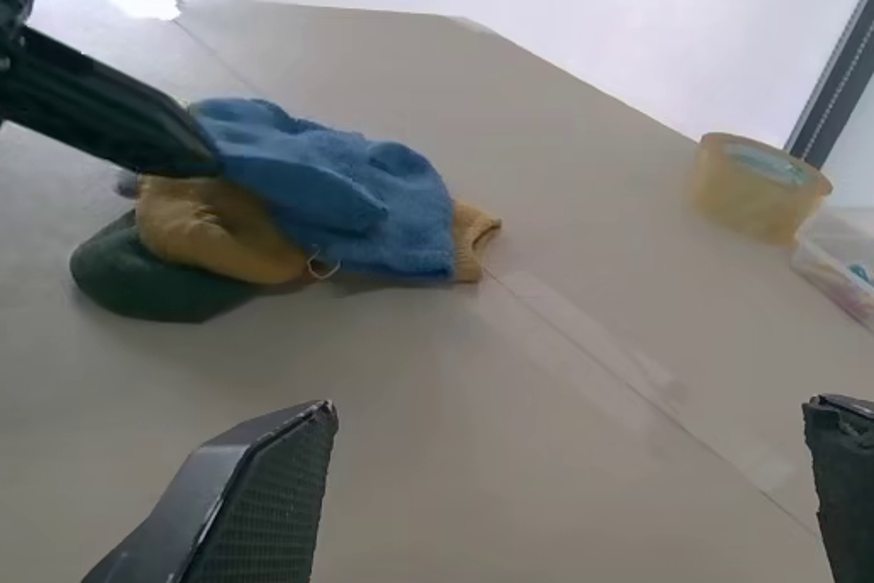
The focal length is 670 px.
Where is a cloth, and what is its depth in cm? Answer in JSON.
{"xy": [366, 204], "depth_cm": 30.9}
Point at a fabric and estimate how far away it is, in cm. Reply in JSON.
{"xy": [204, 224], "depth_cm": 27.6}
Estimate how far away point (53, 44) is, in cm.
22.6
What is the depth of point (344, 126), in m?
0.489
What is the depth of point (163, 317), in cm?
27.6
